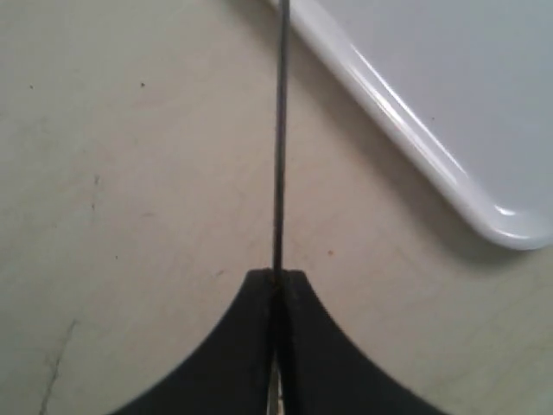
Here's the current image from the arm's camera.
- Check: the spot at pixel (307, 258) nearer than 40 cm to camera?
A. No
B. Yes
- B
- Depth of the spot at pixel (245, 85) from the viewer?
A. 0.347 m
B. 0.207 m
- B
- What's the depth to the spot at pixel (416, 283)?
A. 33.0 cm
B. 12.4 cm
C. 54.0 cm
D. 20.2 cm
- D
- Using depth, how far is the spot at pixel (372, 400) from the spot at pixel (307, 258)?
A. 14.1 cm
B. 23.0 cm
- A
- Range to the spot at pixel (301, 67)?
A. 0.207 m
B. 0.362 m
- A
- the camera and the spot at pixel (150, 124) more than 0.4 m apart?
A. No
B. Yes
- A
